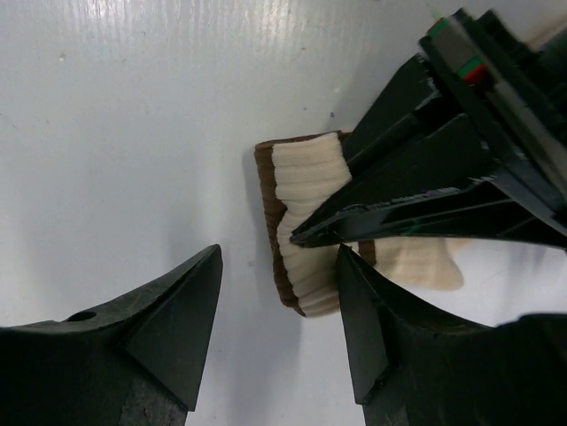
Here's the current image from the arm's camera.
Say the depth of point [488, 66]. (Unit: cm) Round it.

10 centimetres.

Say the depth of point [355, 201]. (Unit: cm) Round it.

12 centimetres.

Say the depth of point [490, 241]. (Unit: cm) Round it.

20 centimetres.

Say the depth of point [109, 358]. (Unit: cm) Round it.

6 centimetres.

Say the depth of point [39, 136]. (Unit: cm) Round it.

14 centimetres.

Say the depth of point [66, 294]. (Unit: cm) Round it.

16 centimetres.

